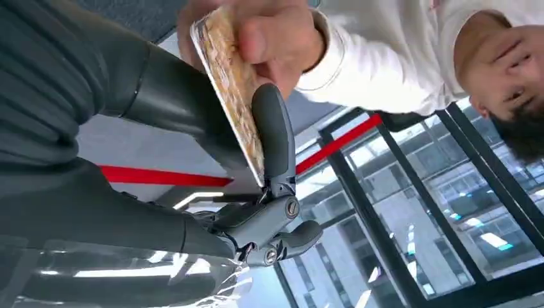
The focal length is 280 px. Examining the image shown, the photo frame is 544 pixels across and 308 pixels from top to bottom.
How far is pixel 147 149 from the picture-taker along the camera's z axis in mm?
2417

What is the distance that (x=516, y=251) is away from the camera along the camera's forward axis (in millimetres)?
2557

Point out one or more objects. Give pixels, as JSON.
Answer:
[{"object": "thin patterned card", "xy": [231, 83]}]

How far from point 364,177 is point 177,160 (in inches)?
86.01

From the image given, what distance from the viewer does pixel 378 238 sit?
314.7cm

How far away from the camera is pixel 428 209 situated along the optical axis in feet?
9.83

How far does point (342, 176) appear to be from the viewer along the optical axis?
345.4 centimetres

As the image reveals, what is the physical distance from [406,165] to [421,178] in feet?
0.70

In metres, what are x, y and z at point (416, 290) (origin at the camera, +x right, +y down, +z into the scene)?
(1.514, 1.425, 2.902)

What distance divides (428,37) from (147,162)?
2560 mm

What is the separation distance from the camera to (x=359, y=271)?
10.662 feet

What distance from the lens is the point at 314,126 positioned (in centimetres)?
361.2

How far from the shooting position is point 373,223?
3201 mm

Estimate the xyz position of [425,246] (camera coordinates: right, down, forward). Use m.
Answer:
(1.638, 0.968, 2.959)

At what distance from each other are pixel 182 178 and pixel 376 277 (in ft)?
9.61

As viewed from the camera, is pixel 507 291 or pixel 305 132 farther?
pixel 305 132

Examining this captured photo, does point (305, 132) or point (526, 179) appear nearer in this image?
point (526, 179)
